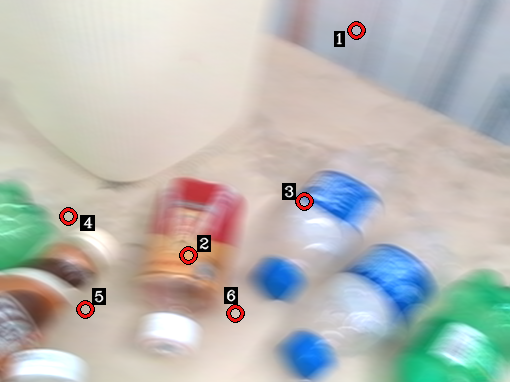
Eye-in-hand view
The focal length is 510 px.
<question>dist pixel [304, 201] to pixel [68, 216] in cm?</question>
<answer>approx. 19.7cm</answer>
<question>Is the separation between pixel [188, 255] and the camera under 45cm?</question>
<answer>yes</answer>
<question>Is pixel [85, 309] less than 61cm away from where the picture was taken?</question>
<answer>yes</answer>
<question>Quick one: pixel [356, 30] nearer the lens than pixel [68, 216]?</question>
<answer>no</answer>
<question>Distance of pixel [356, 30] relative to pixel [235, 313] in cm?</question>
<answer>approx. 45.4cm</answer>
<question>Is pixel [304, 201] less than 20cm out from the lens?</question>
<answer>no</answer>
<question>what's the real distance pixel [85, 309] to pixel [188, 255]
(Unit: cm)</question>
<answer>approx. 9.5cm</answer>
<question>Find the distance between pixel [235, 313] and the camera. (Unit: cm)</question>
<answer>approx. 38.2cm</answer>
